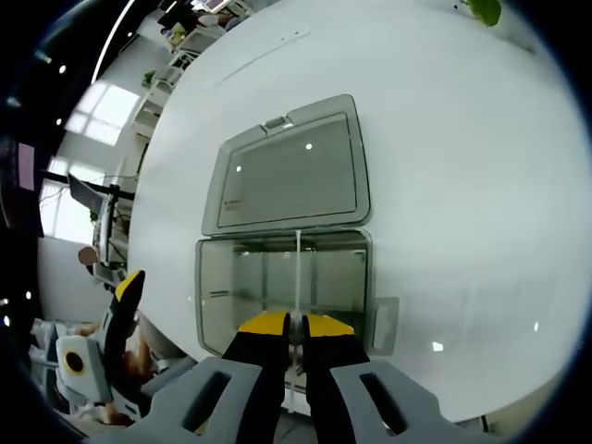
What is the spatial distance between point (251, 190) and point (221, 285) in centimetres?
10.8

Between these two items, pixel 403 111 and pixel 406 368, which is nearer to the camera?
pixel 406 368

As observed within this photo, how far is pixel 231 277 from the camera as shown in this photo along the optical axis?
0.687 ft

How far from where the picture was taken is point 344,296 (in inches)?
5.71

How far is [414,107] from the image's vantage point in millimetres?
135

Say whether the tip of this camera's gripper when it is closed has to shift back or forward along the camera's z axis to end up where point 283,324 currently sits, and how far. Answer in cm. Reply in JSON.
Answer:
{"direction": "back", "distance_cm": 3.4}

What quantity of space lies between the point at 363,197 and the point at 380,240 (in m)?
0.046

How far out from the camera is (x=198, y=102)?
0.385 meters

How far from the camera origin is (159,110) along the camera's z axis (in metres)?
2.937

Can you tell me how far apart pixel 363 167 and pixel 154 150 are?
28.42 inches

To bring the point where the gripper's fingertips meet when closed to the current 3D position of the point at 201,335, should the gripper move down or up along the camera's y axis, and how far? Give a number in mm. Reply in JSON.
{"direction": "down", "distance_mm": 51}

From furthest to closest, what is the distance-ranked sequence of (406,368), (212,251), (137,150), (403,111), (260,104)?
(137,150), (260,104), (212,251), (403,111), (406,368)

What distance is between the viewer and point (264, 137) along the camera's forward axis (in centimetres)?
18.5

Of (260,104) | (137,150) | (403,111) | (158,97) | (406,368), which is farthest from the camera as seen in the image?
(137,150)

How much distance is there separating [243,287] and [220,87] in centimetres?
41.9

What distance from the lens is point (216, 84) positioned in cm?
35.3

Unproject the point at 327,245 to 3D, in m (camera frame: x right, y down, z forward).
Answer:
(0.026, 0.016, 0.158)

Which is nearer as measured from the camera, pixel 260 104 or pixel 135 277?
pixel 135 277

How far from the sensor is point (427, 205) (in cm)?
12.5

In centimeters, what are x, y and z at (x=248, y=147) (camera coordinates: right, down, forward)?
(-5.2, -8.4, 19.4)

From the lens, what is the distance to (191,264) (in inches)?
10.21

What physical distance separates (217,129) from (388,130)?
0.270 metres

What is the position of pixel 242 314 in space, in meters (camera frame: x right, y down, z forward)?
(-0.059, 0.097, 0.194)

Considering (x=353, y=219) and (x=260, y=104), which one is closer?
(x=353, y=219)

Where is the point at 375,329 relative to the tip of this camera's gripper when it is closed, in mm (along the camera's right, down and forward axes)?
(40, -4, -34)

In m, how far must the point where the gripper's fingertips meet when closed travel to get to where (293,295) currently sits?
0.043

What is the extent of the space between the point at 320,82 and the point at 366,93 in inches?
2.64
